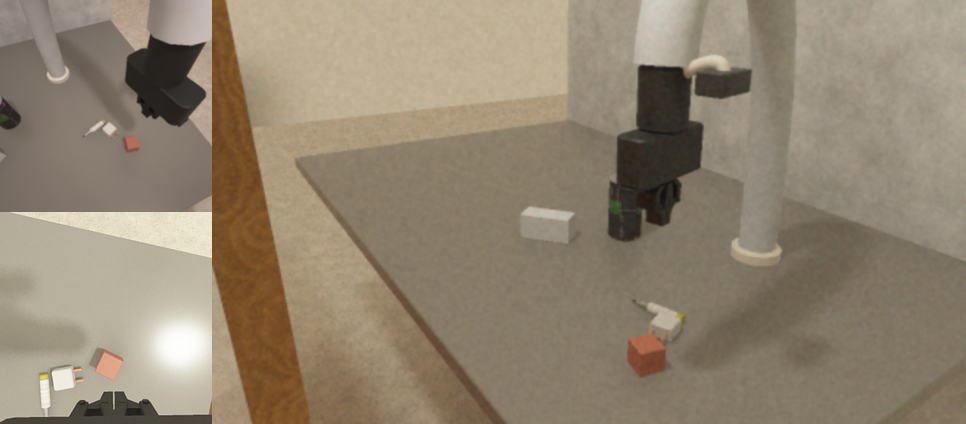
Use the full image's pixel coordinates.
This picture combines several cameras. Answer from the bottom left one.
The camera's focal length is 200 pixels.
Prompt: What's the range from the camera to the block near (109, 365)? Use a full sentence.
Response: From the lens, the block near (109, 365) is about 32.6 cm away.

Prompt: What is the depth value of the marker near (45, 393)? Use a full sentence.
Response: The marker near (45, 393) sits 35.0 cm from the camera.

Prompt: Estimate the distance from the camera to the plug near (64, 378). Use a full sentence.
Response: The estimated depth of the plug near (64, 378) from the camera is 34.2 cm.

